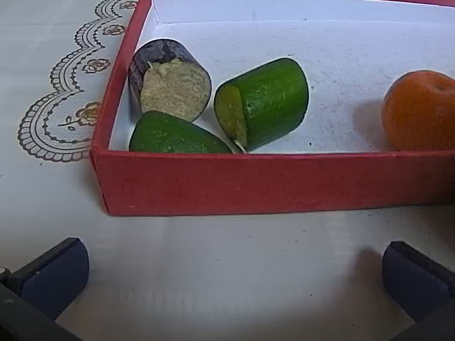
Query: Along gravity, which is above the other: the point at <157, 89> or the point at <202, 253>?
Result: point at <157, 89>
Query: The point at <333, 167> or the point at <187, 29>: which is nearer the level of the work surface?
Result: point at <187, 29>
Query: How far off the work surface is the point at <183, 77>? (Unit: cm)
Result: 2.9
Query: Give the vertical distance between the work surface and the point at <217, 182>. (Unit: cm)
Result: 2.0
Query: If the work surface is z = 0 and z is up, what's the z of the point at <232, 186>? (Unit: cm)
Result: 1.8
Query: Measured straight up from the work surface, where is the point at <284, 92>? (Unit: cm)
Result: 2.8
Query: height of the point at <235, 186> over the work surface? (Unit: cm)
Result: 1.8
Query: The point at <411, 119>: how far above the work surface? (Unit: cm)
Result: 2.4
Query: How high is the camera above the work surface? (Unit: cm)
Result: 12.9
